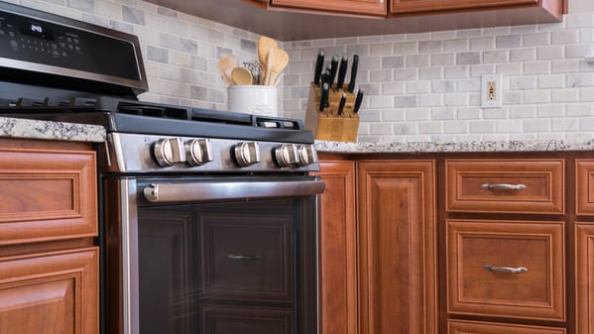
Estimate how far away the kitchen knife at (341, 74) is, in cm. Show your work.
Edges: (344, 56), (339, 89)
Physical span across the view ≈ 11.5 cm
Apparent span = sqrt((344 - 339)^2 + (89 - 56)^2) = 33 px
Focal length ≈ 790 px
Depth = focal length * physical span / apparent span = 790 * 11.5 / 33 = 275.3 cm
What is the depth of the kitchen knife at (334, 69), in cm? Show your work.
Edges: (336, 55), (332, 86)
Physical span across the view ≈ 10.9 cm
Apparent span = sqrt((336 - 332)^2 + (86 - 55)^2) = 31 px
Depth = focal length * physical span / apparent span = 790 * 10.9 / 31 = 277.8 cm
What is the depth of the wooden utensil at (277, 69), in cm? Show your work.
Edges: (278, 48), (275, 85)
Physical span across the view ≈ 12.1 cm
Apparent span = sqrt((278 - 275)^2 + (85 - 48)^2) = 37 px
Depth = focal length * physical span / apparent span = 790 * 12.1 / 37 = 258.4 cm
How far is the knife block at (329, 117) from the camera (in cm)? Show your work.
Edges: (332, 88), (332, 141)
Physical span across the view ≈ 18.6 cm
Apparent span = 141 - 88 = 53 px
Depth = focal length * physical span / apparent span = 790 * 18.6 / 53 = 277.2 cm
